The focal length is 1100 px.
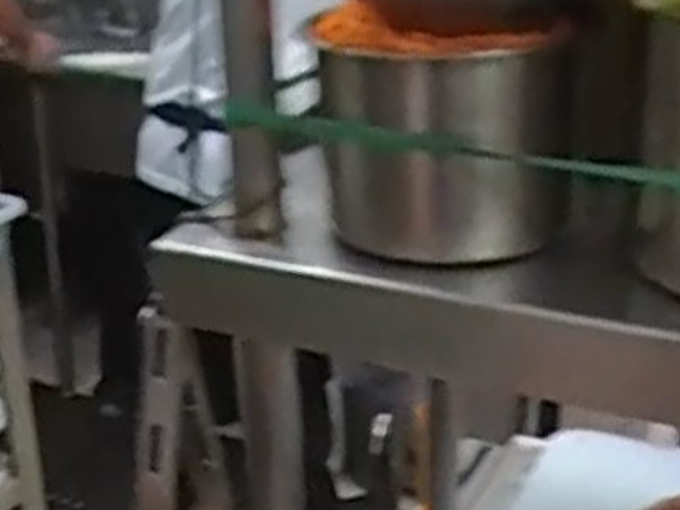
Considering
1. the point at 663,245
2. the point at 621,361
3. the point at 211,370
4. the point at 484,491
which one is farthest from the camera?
the point at 621,361

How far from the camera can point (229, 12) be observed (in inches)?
17.78

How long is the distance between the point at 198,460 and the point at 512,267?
0.250 meters

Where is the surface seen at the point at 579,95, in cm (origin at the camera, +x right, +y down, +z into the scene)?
(9.3, -6.2, 43.8)

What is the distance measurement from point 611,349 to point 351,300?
0.910 feet

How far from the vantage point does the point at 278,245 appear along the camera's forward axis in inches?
19.03

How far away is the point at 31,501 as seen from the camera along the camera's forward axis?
1.499 m

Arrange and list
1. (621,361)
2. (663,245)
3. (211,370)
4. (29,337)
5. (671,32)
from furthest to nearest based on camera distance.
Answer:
(29,337) > (621,361) > (211,370) > (663,245) > (671,32)

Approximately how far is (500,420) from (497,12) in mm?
739

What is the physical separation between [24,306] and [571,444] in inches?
80.59

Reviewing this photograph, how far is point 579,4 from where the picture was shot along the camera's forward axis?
0.414m

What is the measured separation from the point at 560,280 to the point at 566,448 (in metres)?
0.592

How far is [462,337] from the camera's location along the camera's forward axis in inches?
41.64

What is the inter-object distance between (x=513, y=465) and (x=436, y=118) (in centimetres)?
65.1

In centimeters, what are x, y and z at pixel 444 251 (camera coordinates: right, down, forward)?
(4.2, -0.1, 44.9)

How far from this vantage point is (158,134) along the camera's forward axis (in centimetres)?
193.6

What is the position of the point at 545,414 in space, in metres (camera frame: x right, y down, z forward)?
(0.203, 0.158, 1.115)

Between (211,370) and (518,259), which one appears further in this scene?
(211,370)

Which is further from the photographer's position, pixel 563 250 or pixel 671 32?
pixel 563 250

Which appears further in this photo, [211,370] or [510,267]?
[211,370]

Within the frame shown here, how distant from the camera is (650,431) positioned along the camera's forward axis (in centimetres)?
110.7

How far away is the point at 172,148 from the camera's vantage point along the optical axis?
1.994m

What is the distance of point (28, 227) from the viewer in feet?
8.502
